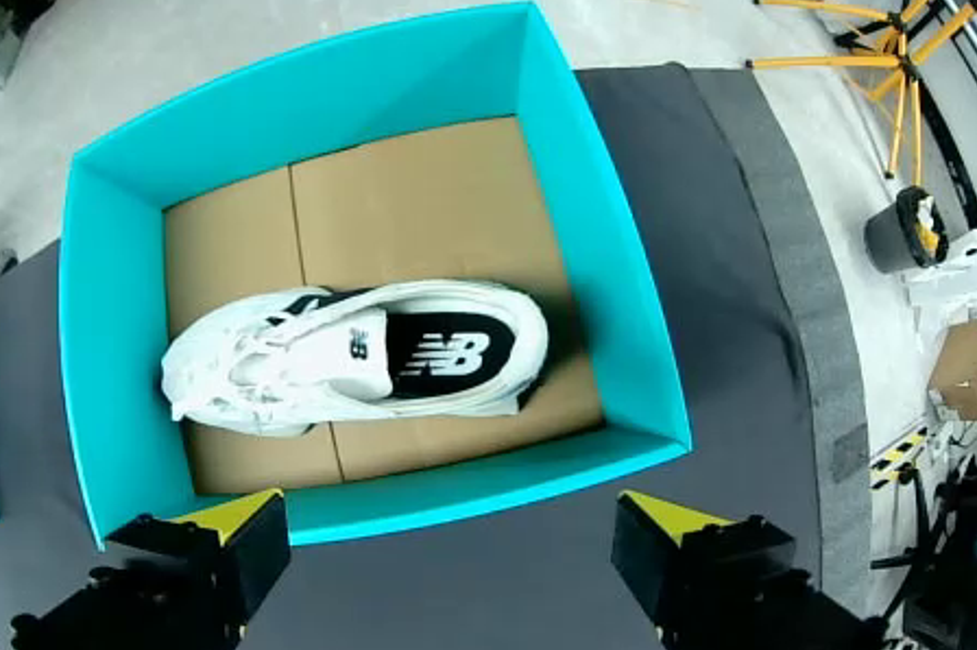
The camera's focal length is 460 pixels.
When the tongue and the white logo at (454, 356) are compared by camera distance, the farther is the white logo.
The white shoe measures 8 cm across.
The actual distance between the white logo at (454, 356) and the white shoe at (288, 360) is close to 11 cm.
The distance between the lens and the white shoe is 27 cm.
